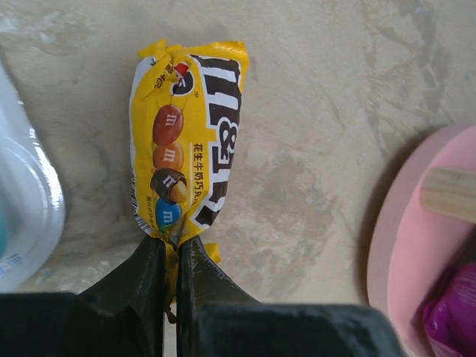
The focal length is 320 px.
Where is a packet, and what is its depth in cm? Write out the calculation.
Location: (188, 82)
Endpoints: (131, 161), (228, 177)
Size in the image = sqrt((228 - 131)**2 + (177 - 161)**2) = 98 px
Physical size ~ 3.8 cm
Depth = focal length * physical size / size in the image = 320 * 3.8 / 98 = 12.4 cm
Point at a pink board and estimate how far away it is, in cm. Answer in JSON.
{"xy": [420, 237], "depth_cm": 21.4}
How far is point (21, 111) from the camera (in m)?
0.12
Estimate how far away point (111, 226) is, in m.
0.14
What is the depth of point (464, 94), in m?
0.26
